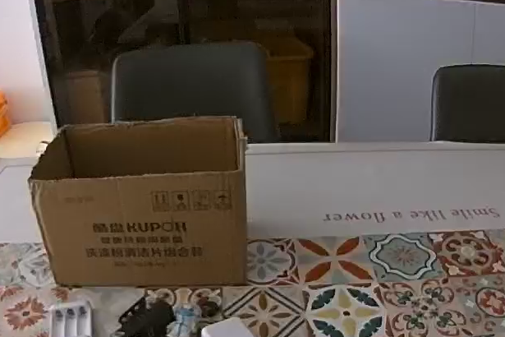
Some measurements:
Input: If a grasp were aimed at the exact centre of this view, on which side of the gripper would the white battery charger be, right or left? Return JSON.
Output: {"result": "left"}
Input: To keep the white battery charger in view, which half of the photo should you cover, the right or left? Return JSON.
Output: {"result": "right"}
